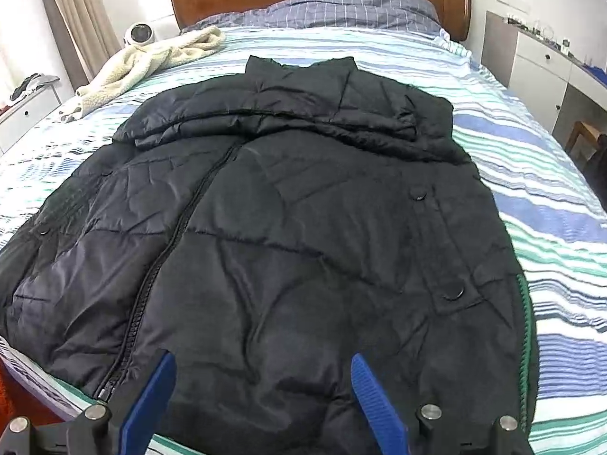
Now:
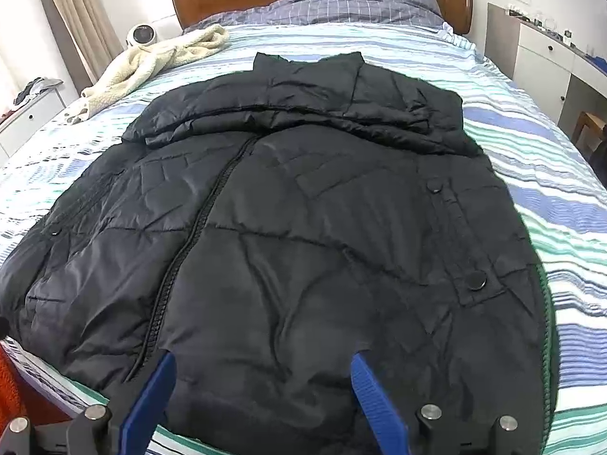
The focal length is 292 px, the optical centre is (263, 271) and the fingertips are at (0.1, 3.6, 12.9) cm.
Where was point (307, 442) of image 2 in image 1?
[273, 445]
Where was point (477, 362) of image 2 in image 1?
[450, 371]
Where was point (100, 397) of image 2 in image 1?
[81, 395]
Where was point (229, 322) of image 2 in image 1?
[203, 325]
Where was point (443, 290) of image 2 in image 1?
[419, 298]
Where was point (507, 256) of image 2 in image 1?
[486, 265]
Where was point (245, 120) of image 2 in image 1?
[232, 124]
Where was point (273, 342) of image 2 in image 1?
[245, 346]
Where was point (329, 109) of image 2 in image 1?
[316, 115]
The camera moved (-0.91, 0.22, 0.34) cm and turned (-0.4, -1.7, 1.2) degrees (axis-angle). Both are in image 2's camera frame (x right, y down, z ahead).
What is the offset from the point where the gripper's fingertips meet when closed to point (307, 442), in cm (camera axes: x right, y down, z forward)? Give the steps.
Same point in image 1: (273, 445)
Lens distortion: too large to triangulate
Depth by eye ≈ 11.5 cm
Right of the camera ≈ 2.0 cm
Down from the camera ≈ 7.8 cm
From the fingertips = (right, down, depth) - fingertips = (2.0, 7.8, 11.5) - (0.1, 3.6, 12.9) = (1.9, 4.2, -1.4) cm
Is that point where the fingertips would close? no
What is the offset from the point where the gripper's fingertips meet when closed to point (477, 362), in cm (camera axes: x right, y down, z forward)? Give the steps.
Same point in image 1: (450, 371)
Lens distortion: too large to triangulate
Depth by eye ≈ 10.5 cm
Right of the camera ≈ 10.0 cm
Down from the camera ≈ 4.3 cm
From the fingertips = (right, down, depth) - fingertips = (10.0, 4.3, 10.5) - (0.1, 3.6, 12.9) = (9.9, 0.7, -2.4) cm
Is that point where the fingertips would close? no
